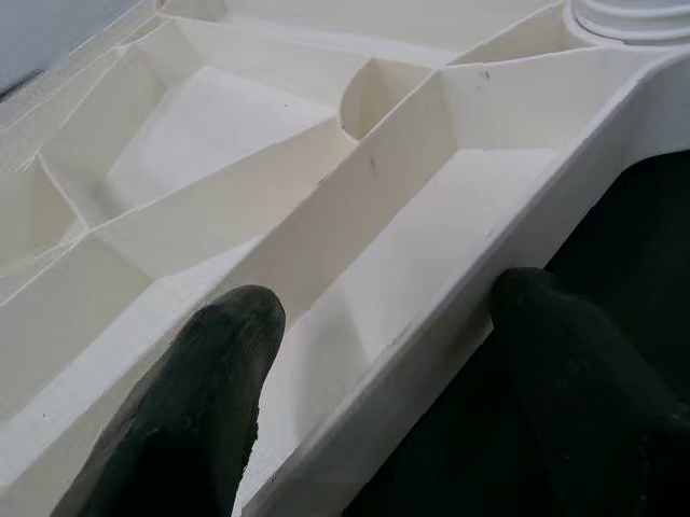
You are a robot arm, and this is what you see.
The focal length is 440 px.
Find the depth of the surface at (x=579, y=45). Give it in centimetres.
12.1 centimetres
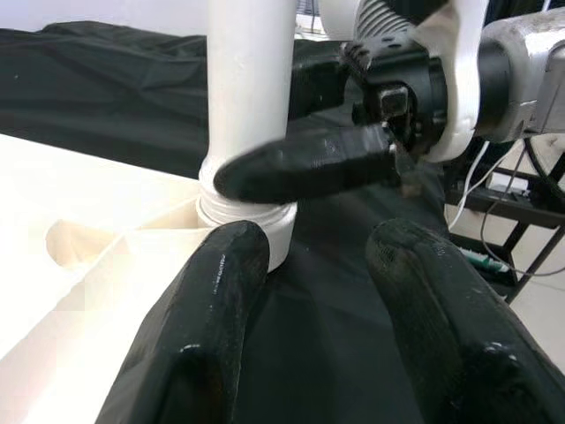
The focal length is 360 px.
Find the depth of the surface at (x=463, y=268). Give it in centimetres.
6.6 centimetres
